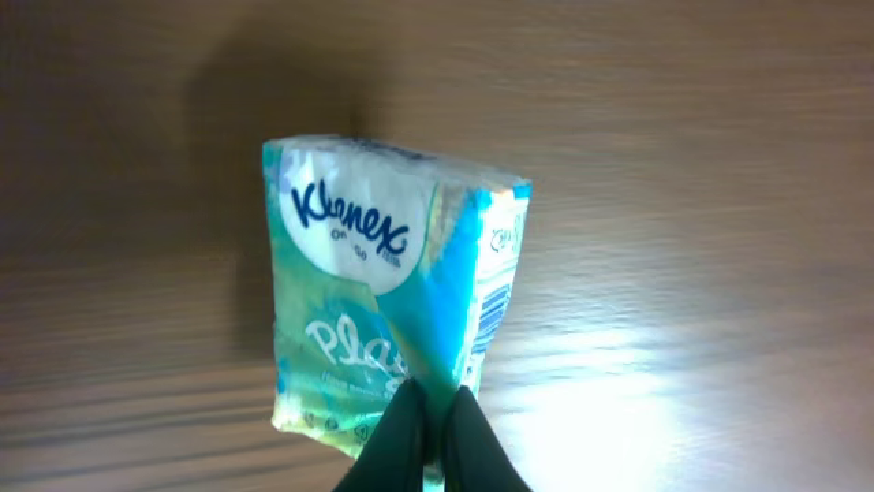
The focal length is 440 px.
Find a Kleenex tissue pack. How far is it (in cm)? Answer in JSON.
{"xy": [389, 301], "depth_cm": 8.5}
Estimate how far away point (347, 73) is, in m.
0.119
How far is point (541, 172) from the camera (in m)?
0.136
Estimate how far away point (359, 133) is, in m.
0.123
